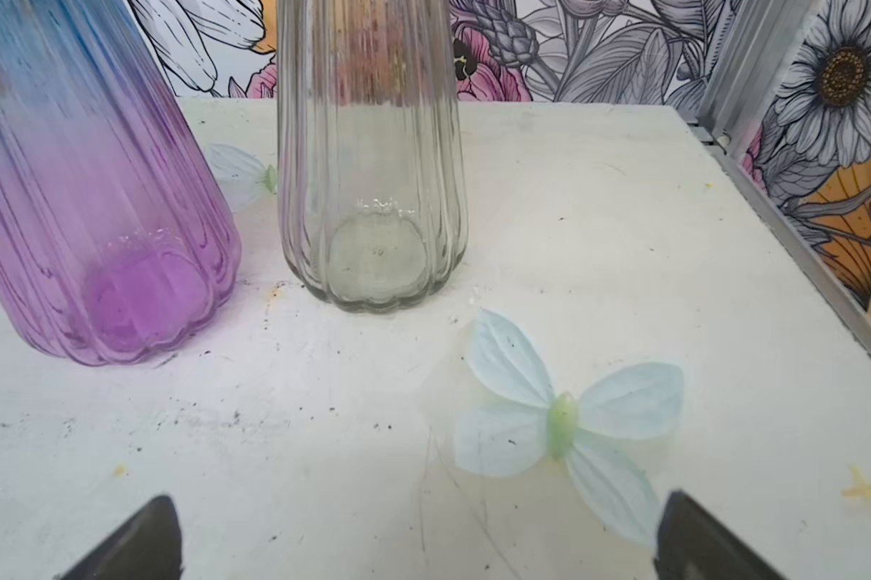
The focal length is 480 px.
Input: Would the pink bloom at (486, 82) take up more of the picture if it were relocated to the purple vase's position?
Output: Yes.
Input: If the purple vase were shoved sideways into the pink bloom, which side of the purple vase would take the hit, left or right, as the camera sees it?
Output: Right.
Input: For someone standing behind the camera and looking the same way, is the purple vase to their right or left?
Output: Left.
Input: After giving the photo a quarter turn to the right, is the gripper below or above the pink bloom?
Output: Above.
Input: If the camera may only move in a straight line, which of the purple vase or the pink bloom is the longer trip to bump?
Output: The pink bloom.
